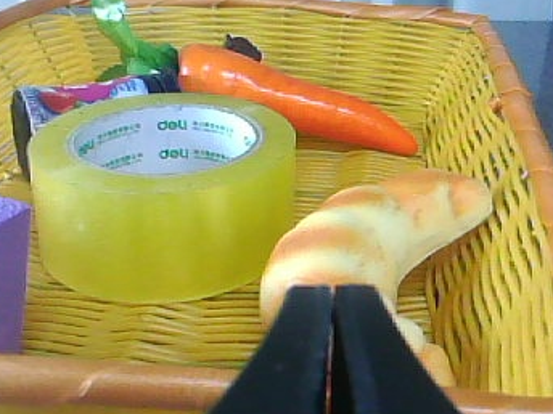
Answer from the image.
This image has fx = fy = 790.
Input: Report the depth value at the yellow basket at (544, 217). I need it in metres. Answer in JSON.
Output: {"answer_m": 0.247}
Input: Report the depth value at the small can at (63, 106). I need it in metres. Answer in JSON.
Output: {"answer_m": 0.388}
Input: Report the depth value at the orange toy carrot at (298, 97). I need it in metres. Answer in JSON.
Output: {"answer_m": 0.429}
